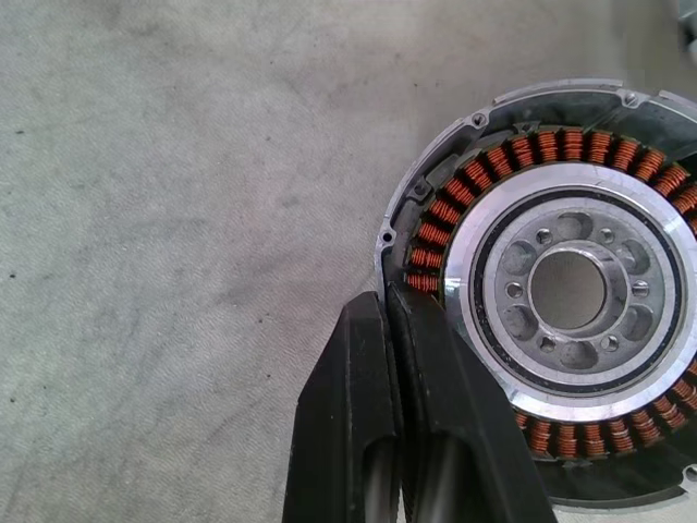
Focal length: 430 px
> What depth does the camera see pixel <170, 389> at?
approximately 12.2 centimeters
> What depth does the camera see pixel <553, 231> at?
approximately 10.2 centimeters
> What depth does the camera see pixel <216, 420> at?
approximately 12.2 centimeters
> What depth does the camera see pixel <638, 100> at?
approximately 9.9 centimeters
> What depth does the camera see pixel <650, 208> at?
approximately 9.7 centimeters
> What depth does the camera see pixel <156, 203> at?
approximately 12.7 centimeters
